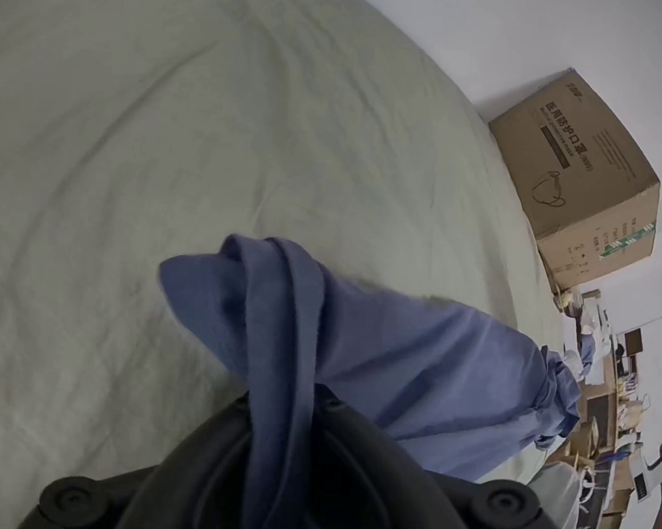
From the lens, the point at <55, 376> is about 6.5 cm away.
Of the point at <234, 422> and the point at <309, 12>, the lower depth value goes to the point at <234, 422>.
Depth-wise, of the point at <311, 92> and the point at <307, 473>, the nearer is the point at <307, 473>.
The estimated distance from the point at <55, 376> to the point at <234, 422> is 6.9 cm.
The segment joining the point at <307, 473> and the point at <159, 311> has a length of 8.2 cm.
Seen from the camera, the point at <140, 290> lies at a depth of 9.7 cm.
The actual distance between the point at <140, 290> and the point at <309, 12> is close to 42.2 cm.
